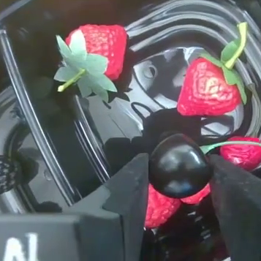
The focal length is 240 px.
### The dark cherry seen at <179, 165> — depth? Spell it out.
nine centimetres

